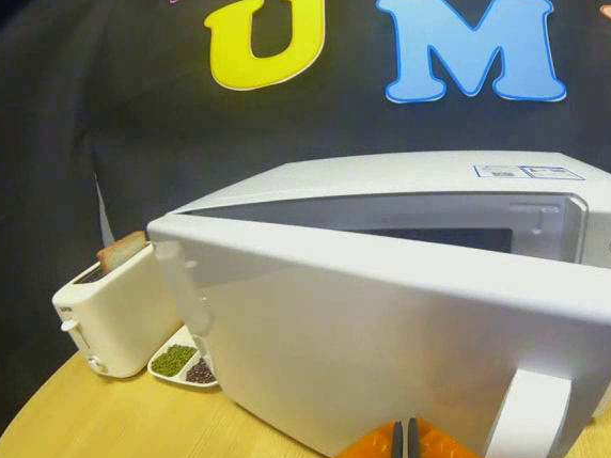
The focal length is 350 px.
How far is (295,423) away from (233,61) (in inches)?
30.98

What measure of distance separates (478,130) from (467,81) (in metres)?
0.110

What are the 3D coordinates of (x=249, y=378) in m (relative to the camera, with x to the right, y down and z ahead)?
(-0.052, 0.134, 0.260)

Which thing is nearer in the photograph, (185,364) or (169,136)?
(185,364)

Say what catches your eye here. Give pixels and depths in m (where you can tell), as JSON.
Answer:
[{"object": "toaster", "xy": [115, 315], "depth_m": 0.447}, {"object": "microwave", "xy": [463, 241]}]

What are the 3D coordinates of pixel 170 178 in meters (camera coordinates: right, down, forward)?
(-0.349, -0.155, 0.840)

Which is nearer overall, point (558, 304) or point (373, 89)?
point (558, 304)

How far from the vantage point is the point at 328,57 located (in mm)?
624

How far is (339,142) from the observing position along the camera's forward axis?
66.8 cm

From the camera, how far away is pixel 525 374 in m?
0.093

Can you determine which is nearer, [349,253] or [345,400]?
[349,253]

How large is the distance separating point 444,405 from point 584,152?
0.610 m

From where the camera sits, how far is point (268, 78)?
685 millimetres

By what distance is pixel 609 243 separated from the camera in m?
0.149

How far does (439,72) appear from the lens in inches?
21.59

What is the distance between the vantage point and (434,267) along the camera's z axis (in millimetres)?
116

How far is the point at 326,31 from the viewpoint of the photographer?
61.0cm

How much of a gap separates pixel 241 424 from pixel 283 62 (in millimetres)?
720
